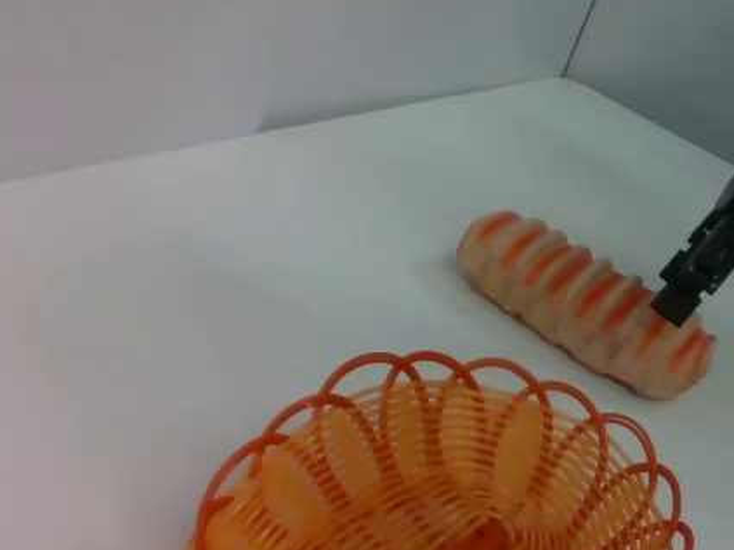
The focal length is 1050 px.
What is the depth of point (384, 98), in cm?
70.6
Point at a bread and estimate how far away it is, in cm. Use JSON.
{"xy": [556, 281], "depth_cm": 51.9}
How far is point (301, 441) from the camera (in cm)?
34.3
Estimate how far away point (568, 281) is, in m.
0.520
